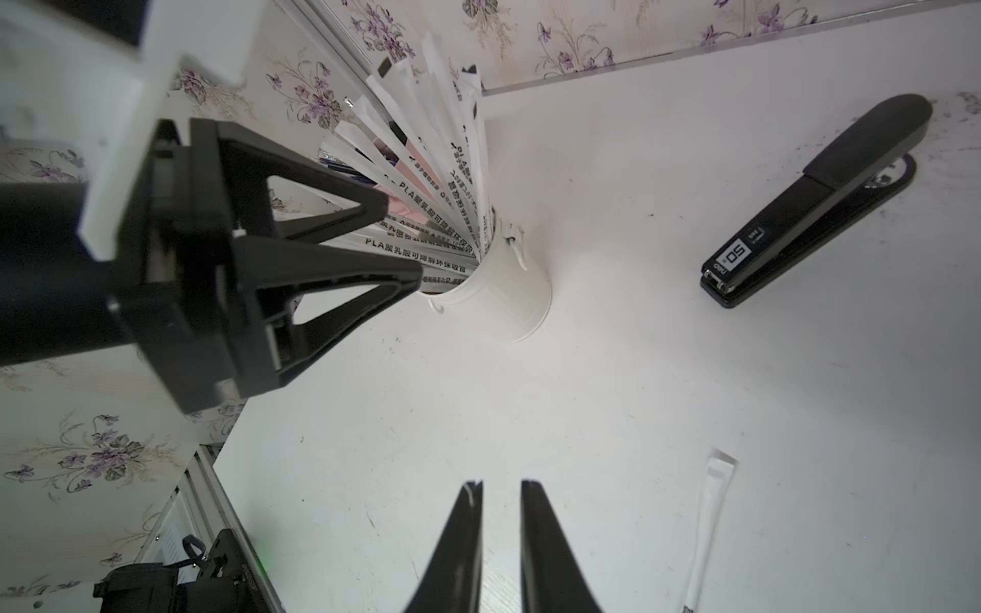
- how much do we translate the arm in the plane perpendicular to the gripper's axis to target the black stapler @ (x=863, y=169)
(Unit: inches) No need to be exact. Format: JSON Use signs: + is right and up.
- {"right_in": 9, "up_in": 2}
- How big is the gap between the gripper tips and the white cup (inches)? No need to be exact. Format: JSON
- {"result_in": 8}
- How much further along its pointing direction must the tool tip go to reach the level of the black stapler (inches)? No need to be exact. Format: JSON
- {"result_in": 6}
